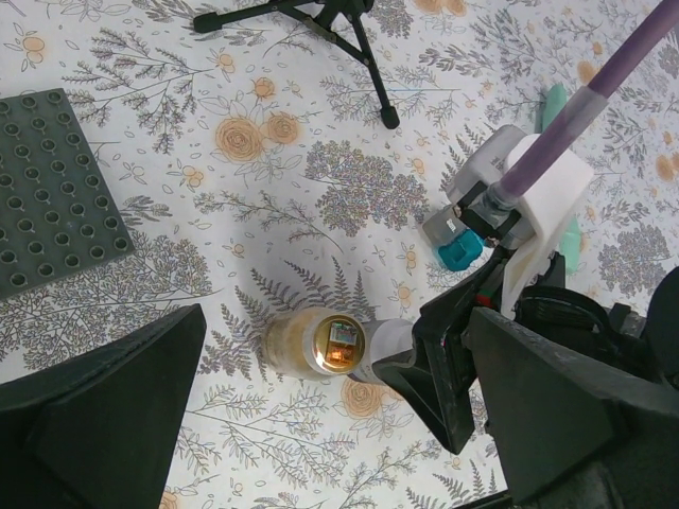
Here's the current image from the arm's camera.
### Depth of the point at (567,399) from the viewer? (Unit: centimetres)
8.5 cm

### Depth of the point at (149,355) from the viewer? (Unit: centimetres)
10.6 cm

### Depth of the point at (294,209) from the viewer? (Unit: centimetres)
39.2 cm

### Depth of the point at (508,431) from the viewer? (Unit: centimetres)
11.3 cm

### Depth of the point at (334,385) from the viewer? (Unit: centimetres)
37.8 cm

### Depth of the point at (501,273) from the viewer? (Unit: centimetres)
20.5 cm

